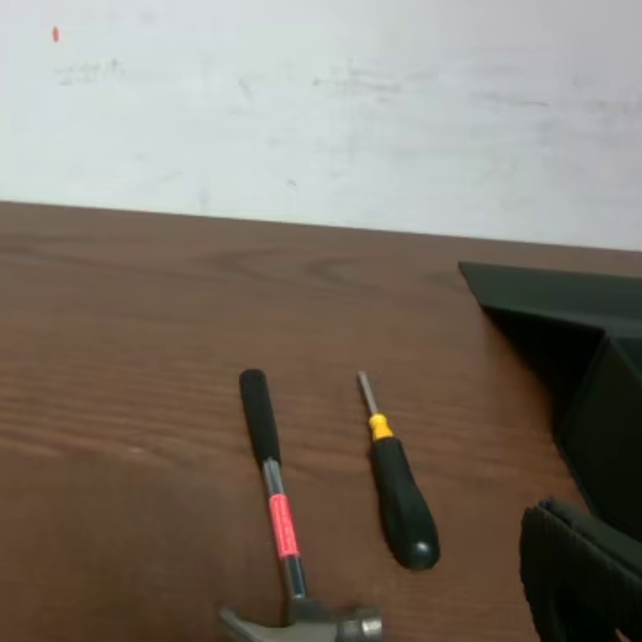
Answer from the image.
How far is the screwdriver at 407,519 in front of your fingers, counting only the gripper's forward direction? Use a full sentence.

The forward distance from the fingertips along the approach axis to the screwdriver at 407,519 is 138 mm.

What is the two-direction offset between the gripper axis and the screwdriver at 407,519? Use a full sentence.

The sideways and vertical offset from the gripper's axis to the screwdriver at 407,519 is 80 mm right and 137 mm down.

